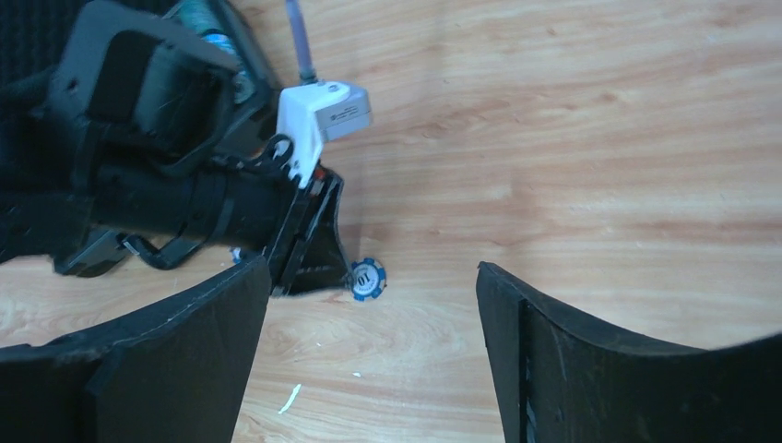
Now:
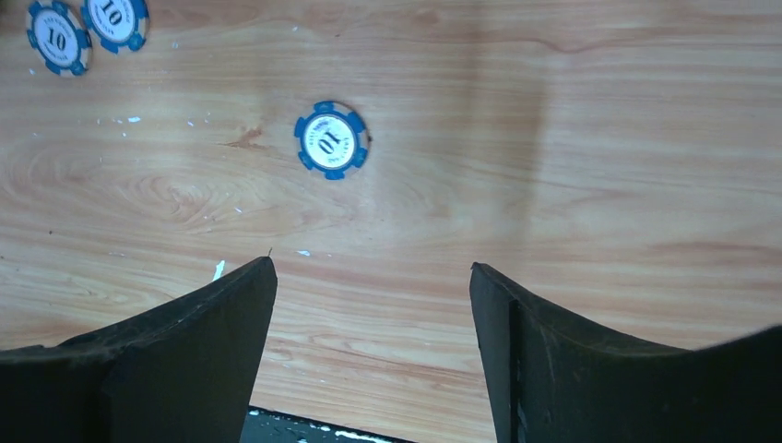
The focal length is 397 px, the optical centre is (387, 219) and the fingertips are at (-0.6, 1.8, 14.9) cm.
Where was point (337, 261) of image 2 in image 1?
[378, 380]
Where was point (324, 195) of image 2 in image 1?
[374, 330]
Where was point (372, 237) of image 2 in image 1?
[402, 359]
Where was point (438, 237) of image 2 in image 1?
[446, 358]
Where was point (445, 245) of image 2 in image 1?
[451, 363]
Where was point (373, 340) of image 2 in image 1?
out of view
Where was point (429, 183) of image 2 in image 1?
[437, 319]
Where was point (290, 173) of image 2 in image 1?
[355, 317]
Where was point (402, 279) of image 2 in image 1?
[422, 392]
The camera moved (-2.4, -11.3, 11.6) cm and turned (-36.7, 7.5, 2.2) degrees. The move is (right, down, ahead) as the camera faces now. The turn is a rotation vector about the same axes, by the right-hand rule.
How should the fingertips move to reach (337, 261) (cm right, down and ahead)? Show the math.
In image 1: (378, 380)
Lens distortion: small
With the camera's turn undone = (378, 380) rotated by (36.7, -7.5, -2.2) degrees = (326, 117)
Parallax in y = 117 − 261 = -144 px
Pixels from centre = 117 − 219 = -102 px
Depth = (focal length × move down − pixels from centre × move ahead) ÷ parallax = (397 × (-11.3) − (-102) × 11.6) ÷ (-144) = (-4486.1 − (-1183.2)) ÷ (-144) = -3302.9 ÷ (-144) = 22.9 cm
Right of the camera = (x − centre x) × depth ÷ focal length = (337 − 387) × 22.9 ÷ 397 = -2.9 cm
Down from the camera = (y − centre y) × depth ÷ focal length = (261 − 219) × 22.9 ÷ 397 = 2.4 cm
From the fingertips = (right, down, depth) − fingertips = (-2.9, 2.4, 22.9) − (-0.6, 1.8, 14.9) = (-2.3, 0.6, 8.0) cm
If I closed now, would that point be between the fingertips? no
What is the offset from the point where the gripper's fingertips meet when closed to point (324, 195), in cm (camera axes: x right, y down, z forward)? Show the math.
In image 1: (374, 330)
Lens distortion: small
With the camera's turn undone = (374, 330) rotated by (36.7, -7.5, -2.2) degrees = (318, 67)
Parallax in y = 67 − 195 = -128 px
Pixels from centre = 67 − 219 = -152 px
Depth = (focal length × move down − pixels from centre × move ahead) ÷ parallax = (397 × (-11.3) − (-152) × 11.6) ÷ (-128) = (-4486.1 − (-1763.2)) ÷ (-128) = -2722.9 ÷ (-128) = 21.3 cm
Right of the camera = (x − centre x) × depth ÷ focal length = (324 − 387) × 21.3 ÷ 397 = -3.4 cm
Down from the camera = (y − centre y) × depth ÷ focal length = (195 − 219) × 21.3 ÷ 397 = -1.3 cm
From the fingertips = (right, down, depth) − fingertips = (-3.4, -1.3, 21.3) − (-0.6, 1.8, 14.9) = (-2.8, -3.1, 6.4) cm
If I closed now, would that point be between the fingertips? no
